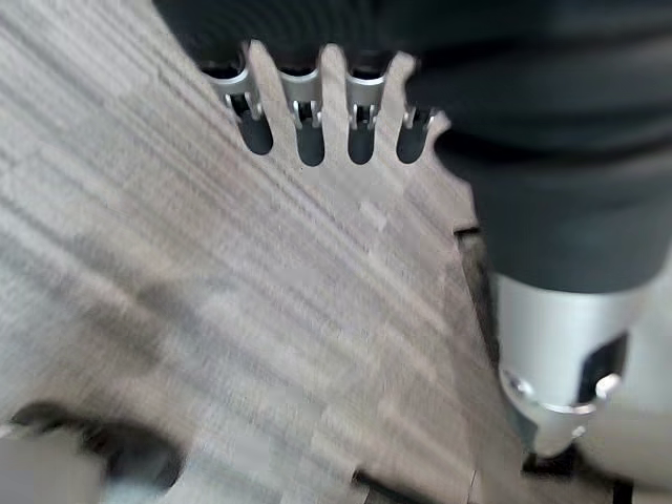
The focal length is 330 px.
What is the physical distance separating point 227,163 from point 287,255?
0.17 meters

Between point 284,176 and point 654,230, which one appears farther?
point 284,176

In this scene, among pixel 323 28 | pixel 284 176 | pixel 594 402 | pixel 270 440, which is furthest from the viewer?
pixel 284 176

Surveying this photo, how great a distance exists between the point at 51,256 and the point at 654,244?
52.5 centimetres

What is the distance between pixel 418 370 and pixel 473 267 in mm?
337

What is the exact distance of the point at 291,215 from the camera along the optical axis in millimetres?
576

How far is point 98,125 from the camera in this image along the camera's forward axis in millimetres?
447

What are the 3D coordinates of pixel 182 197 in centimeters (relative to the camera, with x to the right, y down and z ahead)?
(-23.6, -10.6, 48.4)

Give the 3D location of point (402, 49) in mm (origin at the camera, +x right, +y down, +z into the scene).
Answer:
(11, -42, 63)

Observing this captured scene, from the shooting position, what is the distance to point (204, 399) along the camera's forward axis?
0.45 metres

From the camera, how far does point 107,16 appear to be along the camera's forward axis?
0.48 m

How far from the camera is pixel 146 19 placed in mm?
508

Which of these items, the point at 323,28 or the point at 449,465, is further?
the point at 449,465

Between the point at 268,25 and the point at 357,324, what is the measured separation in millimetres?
559

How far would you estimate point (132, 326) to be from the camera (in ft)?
1.39

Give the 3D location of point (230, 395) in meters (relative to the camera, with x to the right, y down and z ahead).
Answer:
(-0.159, 0.176, 0.464)

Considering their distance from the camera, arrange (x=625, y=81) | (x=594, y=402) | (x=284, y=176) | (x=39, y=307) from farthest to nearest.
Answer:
1. (x=284, y=176)
2. (x=39, y=307)
3. (x=594, y=402)
4. (x=625, y=81)

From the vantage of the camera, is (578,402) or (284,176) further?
(284,176)

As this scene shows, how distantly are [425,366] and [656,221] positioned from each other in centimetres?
66.4

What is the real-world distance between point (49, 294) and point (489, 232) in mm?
491

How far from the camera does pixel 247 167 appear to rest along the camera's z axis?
1.801 ft

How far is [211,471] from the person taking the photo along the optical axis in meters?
0.44

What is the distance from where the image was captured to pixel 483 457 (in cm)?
72.2
